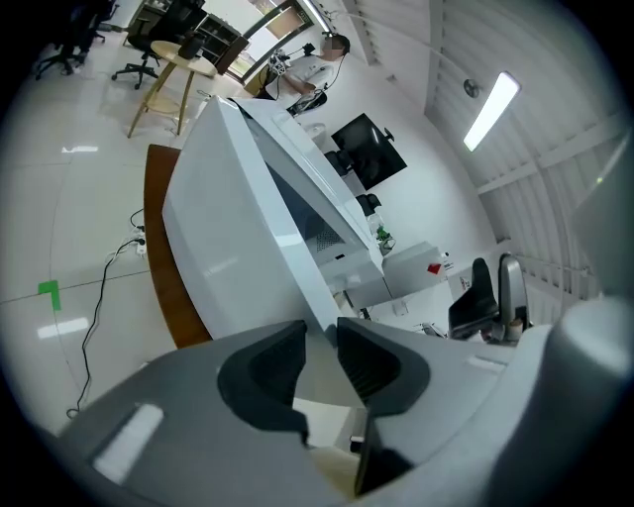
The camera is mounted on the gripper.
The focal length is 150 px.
How far away from the viewer does the door near (227, 249) sit in mm? Number only. Write "skip" for anything that's not in the picture.
98
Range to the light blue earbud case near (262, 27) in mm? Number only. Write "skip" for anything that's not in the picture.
skip
